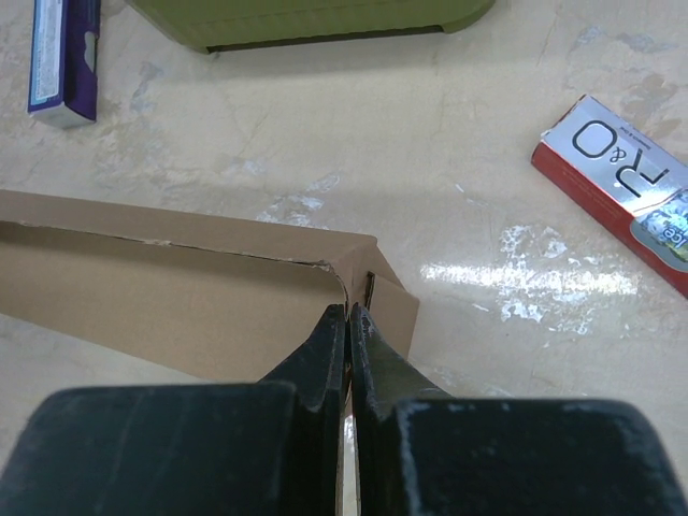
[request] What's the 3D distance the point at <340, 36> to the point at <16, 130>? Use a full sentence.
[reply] Measured in 3D, the distance from the point at <340, 36> to the point at <16, 130> is 39.5 centimeters.
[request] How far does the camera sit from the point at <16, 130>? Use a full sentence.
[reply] From where the picture was taken, the point at <16, 130> is about 48.7 centimeters away.
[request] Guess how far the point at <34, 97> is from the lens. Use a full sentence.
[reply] In camera coordinates, the point at <34, 97> has a depth of 43.3 centimeters.
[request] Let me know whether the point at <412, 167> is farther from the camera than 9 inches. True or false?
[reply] True.
